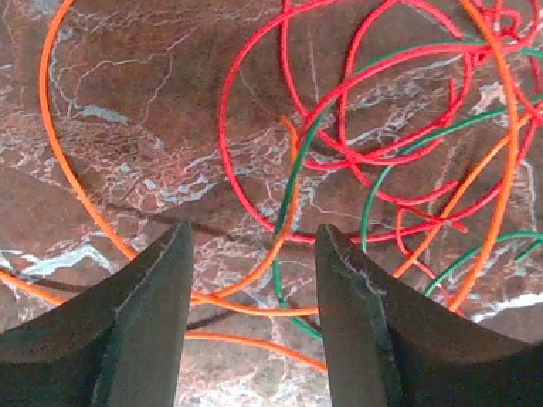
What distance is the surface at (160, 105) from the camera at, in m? Somewhere near 0.161 m.
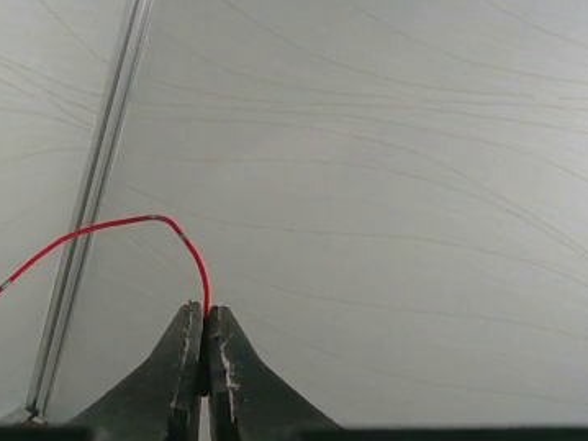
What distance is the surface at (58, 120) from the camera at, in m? Somewhere near 0.838 m.
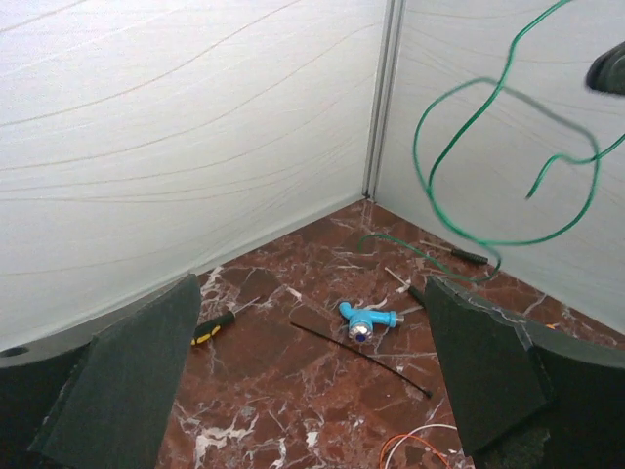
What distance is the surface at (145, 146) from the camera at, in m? Somewhere near 0.579 m.
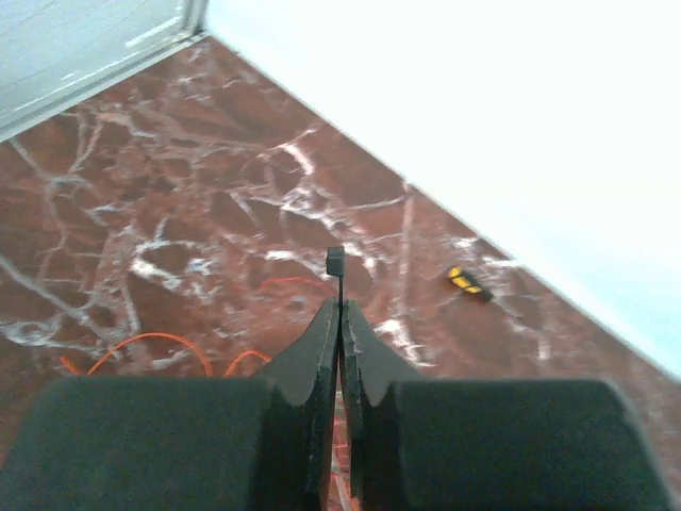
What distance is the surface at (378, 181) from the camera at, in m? Somewhere near 0.679 m.
